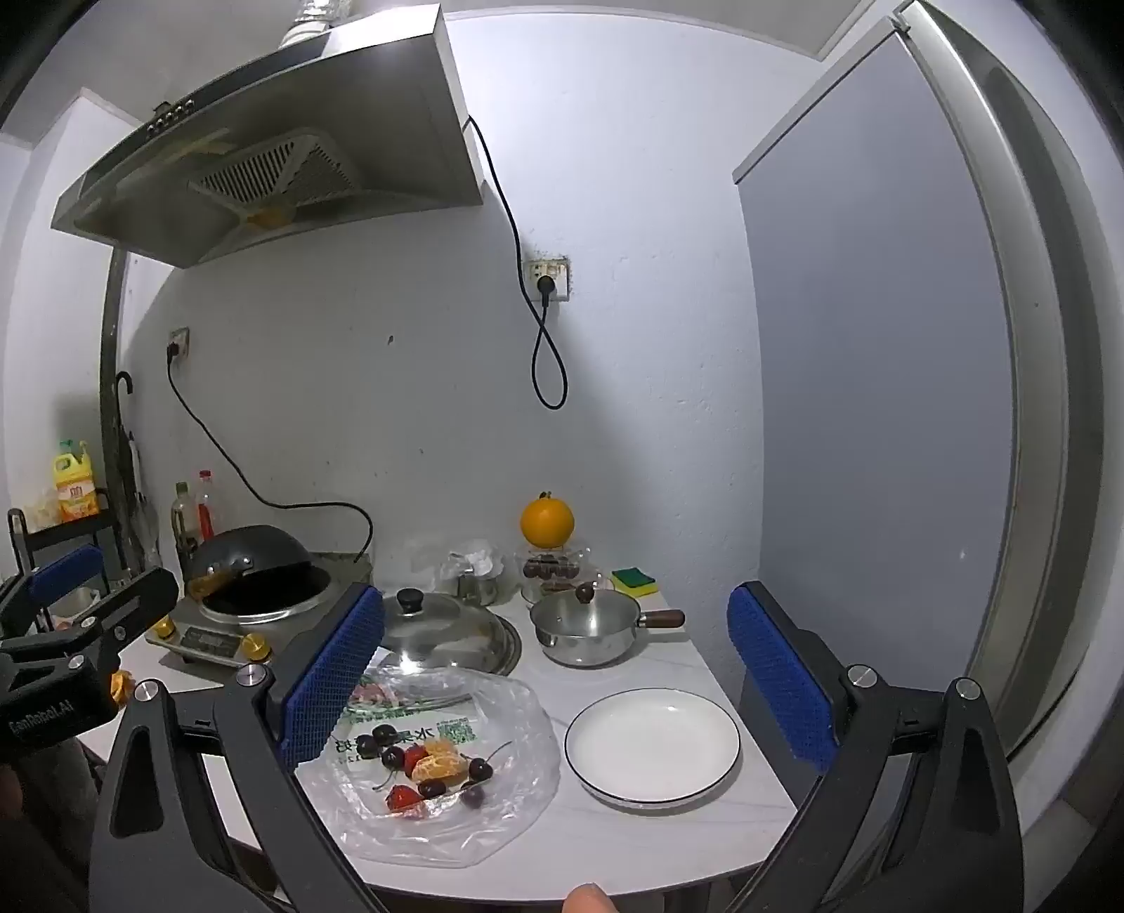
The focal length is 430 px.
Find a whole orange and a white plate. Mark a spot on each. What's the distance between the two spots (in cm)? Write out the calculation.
Whole orange: pixel (548, 518), depth ≈ 73.4 cm
White plate: pixel (645, 746), depth ≈ 39.2 cm
Gap across the image ≈ 24.3 cm
Depth gap = 73.4 − 39.2 = 34.2 cm
Straight-line distance = √(gap across the image² + depth gap²) = √(24.3² + 34.2²) = 42.0 cm
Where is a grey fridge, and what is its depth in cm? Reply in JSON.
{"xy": [876, 483], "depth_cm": 40.8}
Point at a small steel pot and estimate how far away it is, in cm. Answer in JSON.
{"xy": [571, 642], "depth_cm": 56.6}
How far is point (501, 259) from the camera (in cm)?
83.7
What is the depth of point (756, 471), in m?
0.897
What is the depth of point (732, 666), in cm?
94.4
